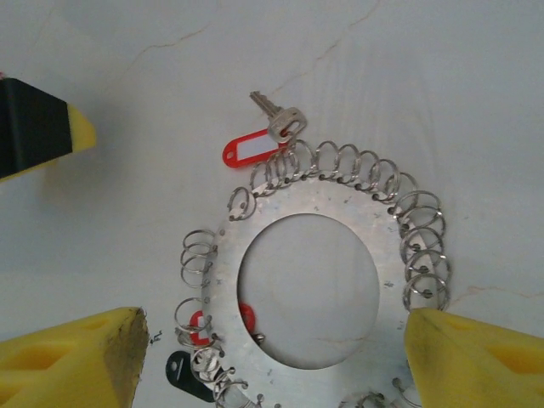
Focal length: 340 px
* **the red-tagged key at pixel x=250, y=149 major axis length:** 3.8 centimetres
* **the red-tagged key at pixel x=250, y=149–the black tag at pixel x=180, y=376 distance:** 15.8 centimetres
